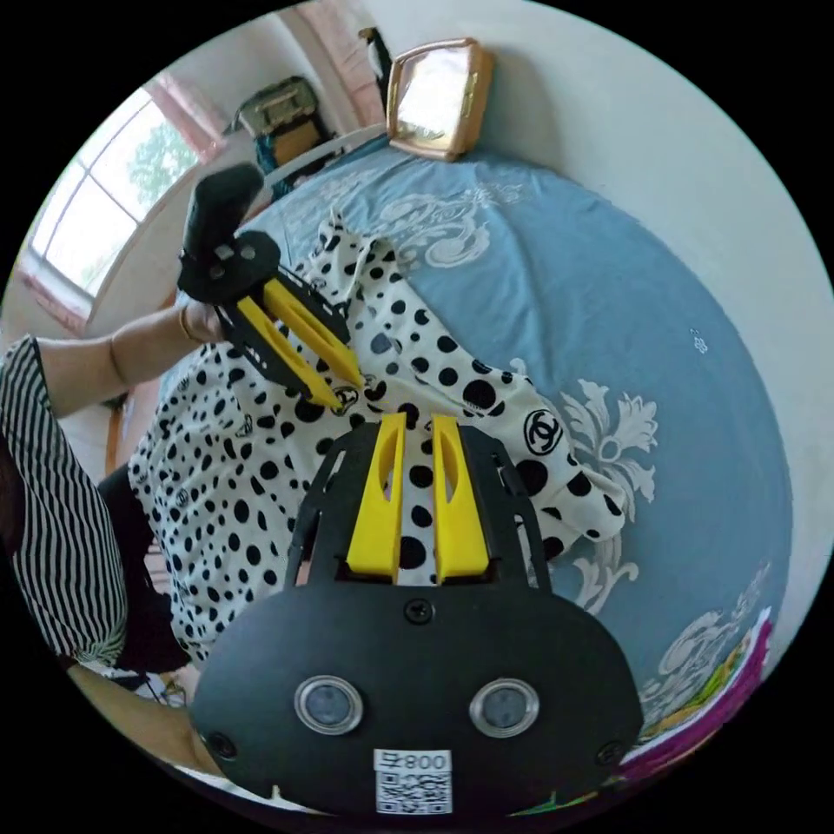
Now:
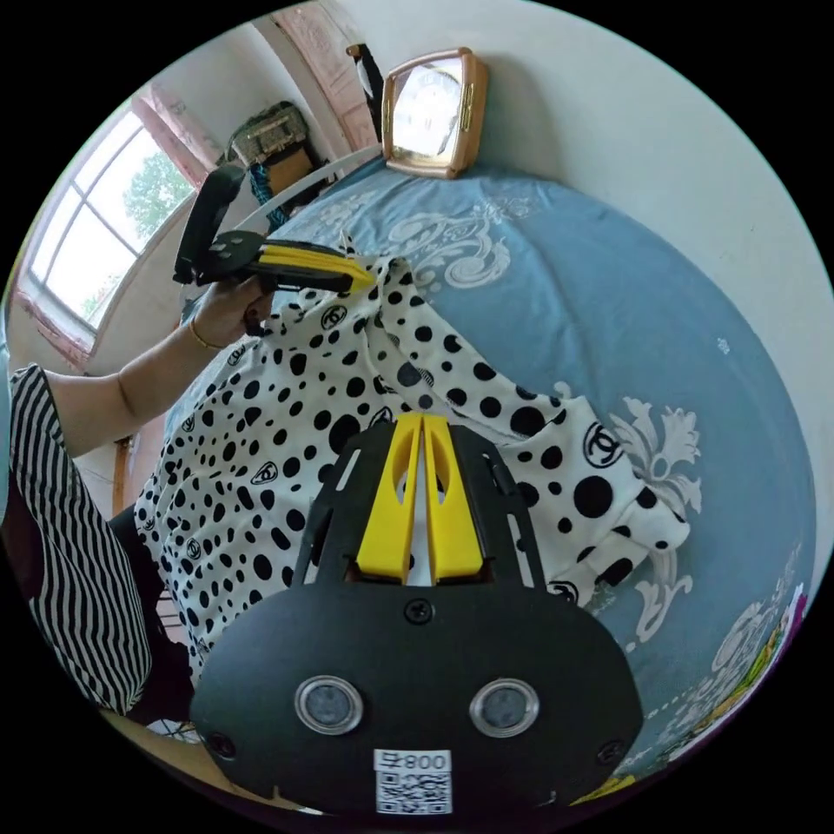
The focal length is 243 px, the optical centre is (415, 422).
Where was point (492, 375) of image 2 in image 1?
[453, 348]
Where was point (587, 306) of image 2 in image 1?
[556, 291]
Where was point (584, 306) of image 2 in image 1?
[553, 291]
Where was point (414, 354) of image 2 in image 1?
[388, 325]
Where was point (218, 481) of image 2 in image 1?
[207, 434]
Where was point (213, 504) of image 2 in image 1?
[201, 455]
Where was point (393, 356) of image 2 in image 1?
[368, 326]
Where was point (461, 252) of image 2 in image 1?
[445, 233]
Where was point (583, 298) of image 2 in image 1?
[554, 283]
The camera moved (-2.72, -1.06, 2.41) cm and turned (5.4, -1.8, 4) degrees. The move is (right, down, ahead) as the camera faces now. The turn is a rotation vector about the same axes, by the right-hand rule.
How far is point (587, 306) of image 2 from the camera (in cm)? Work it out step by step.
In image 1: (556, 291)
Lens distortion: too large to triangulate
Depth ≈ 19.2 cm
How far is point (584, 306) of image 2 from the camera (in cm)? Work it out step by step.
In image 1: (553, 291)
Lens distortion: too large to triangulate
Depth ≈ 19.2 cm
